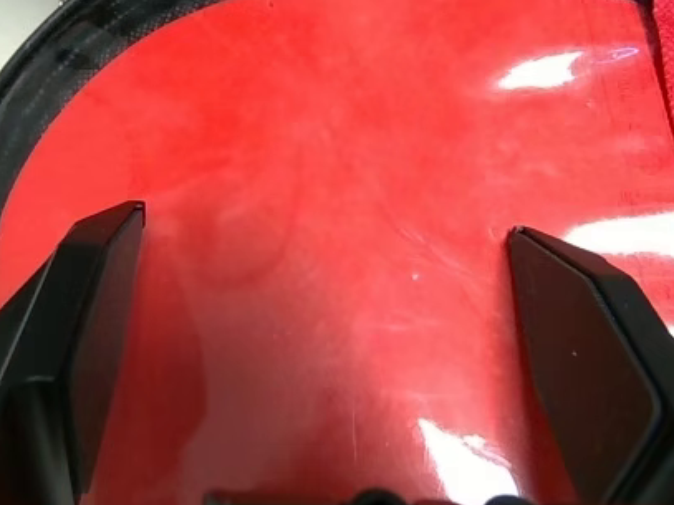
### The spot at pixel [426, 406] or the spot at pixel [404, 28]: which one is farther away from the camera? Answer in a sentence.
Of the spot at pixel [426, 406] and the spot at pixel [404, 28], the camera is farther from the spot at pixel [404, 28].

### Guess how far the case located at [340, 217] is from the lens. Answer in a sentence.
The case located at [340, 217] appears at a camera distance of 5.3 inches.

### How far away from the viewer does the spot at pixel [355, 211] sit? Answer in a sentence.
The range from the camera to the spot at pixel [355, 211] is 5.3 inches.

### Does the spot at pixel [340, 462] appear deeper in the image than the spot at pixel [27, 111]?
No.

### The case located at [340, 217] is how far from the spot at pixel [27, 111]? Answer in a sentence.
From the spot at pixel [27, 111] to the case located at [340, 217] it is 2.9 inches.

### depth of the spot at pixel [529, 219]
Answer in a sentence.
From the lens, the spot at pixel [529, 219] is about 5.3 inches away.

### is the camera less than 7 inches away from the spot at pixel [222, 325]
Yes.

